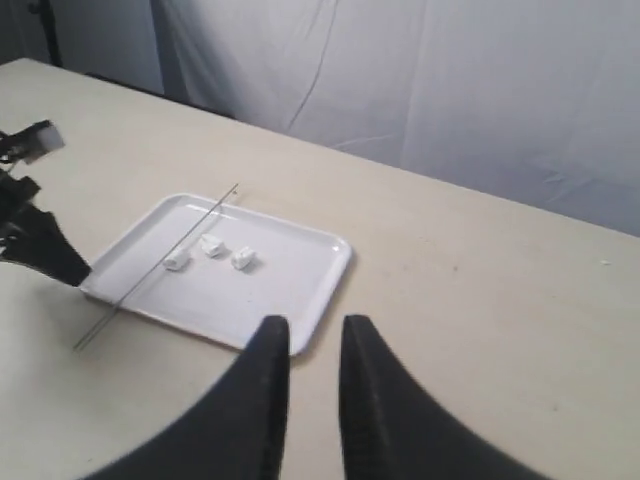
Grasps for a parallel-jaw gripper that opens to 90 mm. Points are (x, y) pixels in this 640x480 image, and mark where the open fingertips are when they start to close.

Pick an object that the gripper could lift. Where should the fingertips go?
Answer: [[234, 251], [255, 273]]

